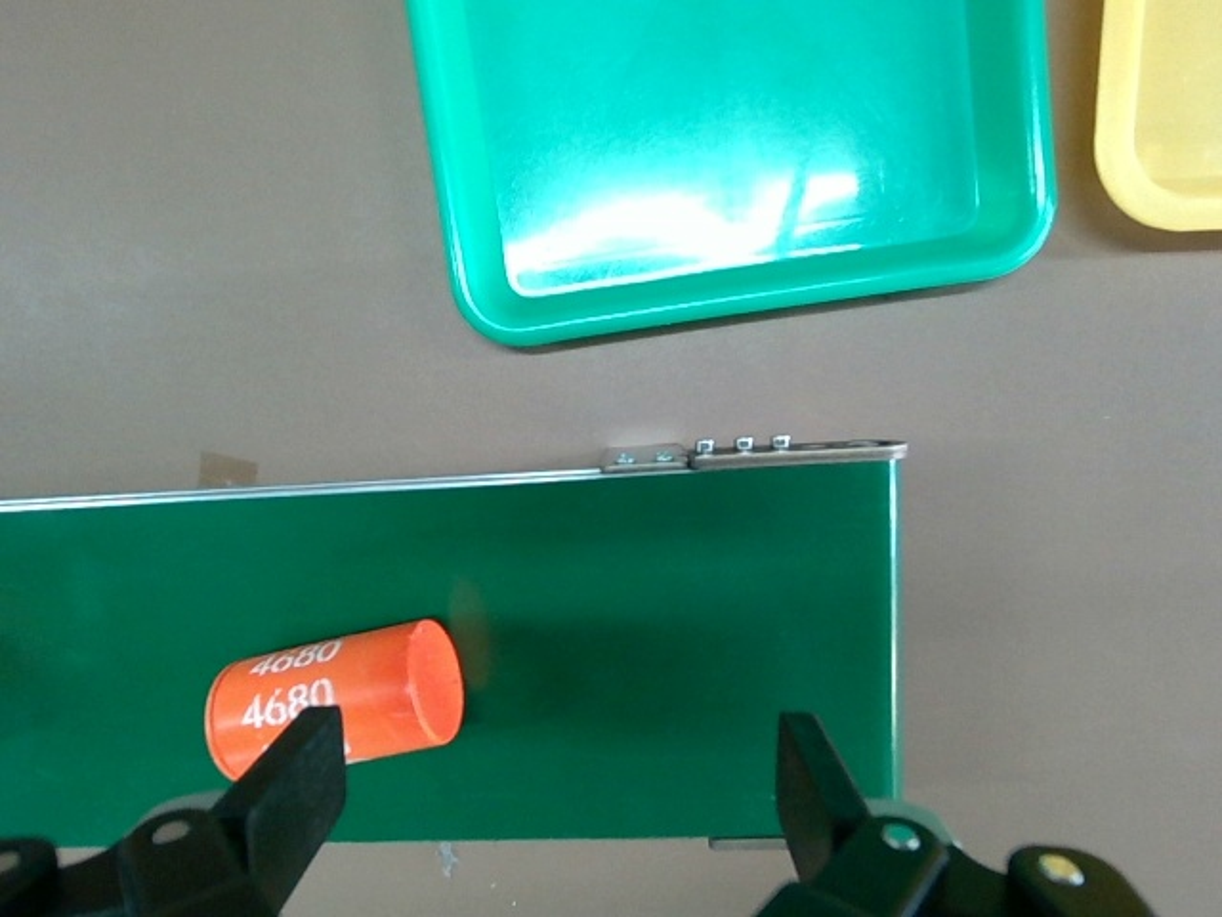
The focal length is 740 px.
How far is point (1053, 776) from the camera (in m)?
0.356
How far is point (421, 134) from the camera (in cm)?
33.3
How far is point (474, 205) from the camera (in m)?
0.323
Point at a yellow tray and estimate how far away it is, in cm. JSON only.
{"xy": [1159, 58], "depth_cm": 30.5}
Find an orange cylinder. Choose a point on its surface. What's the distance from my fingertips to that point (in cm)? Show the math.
Where the fingertips would meet: at (566, 730), depth ≈ 16.4 cm
Orange cylinder: at (392, 679), depth ≈ 26.1 cm
Forward = object depth - fingertip depth = 26.1 - 16.4 = 9.7 cm
Right of the fingertips ≈ -6.8 cm
Down from the fingertips ≈ 1.7 cm
Distance = √(forward² + right² + down²) = √(9.7² + (-6.8)² + 1.7²) = 12.0 cm
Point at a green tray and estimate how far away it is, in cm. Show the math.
Pixel: (652, 161)
Edges: (436, 172), (1053, 172)
Span in pixels = 1053 - 436 = 617 px
True span ≈ 25.4 cm
Distance from the camera = focal length × true span / span in pixels = 740 × 25.4 / 617 = 30.5 cm
